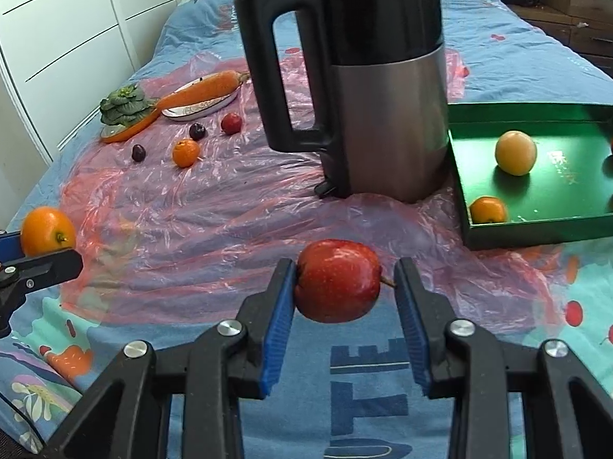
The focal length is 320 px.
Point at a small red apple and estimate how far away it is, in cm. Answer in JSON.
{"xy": [338, 286], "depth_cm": 10.0}
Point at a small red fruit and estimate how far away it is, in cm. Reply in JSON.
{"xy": [230, 123], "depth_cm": 47.8}
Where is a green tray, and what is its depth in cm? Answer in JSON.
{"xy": [568, 199], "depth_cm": 28.8}
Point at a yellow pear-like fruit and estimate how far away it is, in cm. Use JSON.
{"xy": [515, 152], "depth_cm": 31.2}
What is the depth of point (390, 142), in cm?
29.2
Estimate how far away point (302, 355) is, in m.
0.222
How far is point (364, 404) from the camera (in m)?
0.191
